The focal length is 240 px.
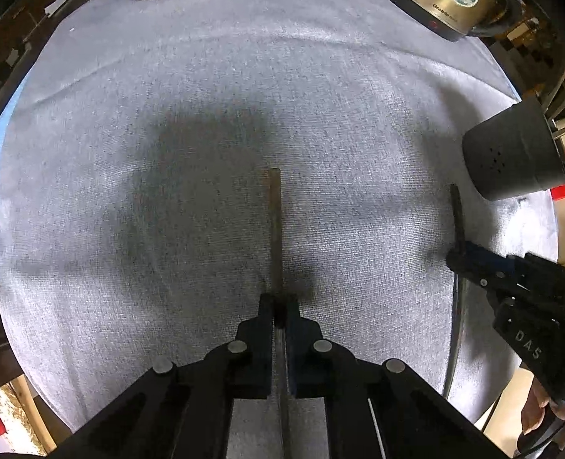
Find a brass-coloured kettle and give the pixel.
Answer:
[447,3]

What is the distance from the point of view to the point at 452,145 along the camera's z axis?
142mm

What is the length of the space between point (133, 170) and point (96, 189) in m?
0.026

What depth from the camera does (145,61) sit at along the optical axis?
11.0 centimetres

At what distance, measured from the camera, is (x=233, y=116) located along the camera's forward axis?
11.6 centimetres

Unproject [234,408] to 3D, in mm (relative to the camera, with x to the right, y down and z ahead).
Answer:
(-26, 99, 102)

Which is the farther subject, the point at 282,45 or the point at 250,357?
the point at 282,45

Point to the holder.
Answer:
[512, 156]

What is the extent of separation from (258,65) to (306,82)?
32 millimetres

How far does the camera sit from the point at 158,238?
104 mm

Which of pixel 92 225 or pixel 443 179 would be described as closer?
pixel 92 225

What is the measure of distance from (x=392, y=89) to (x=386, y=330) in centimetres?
16.2

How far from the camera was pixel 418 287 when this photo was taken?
0.408 ft

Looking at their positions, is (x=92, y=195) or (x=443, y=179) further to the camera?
(x=443, y=179)

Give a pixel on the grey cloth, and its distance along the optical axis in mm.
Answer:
(196, 129), 112 mm

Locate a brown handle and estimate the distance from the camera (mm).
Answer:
(275, 226), 114 mm

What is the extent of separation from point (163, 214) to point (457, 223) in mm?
184

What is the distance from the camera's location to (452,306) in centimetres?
12.9

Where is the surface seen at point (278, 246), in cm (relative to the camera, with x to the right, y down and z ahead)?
(-0.2, 0.8, 11.3)

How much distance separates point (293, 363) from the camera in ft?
0.228

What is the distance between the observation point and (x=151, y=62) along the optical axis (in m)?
0.111
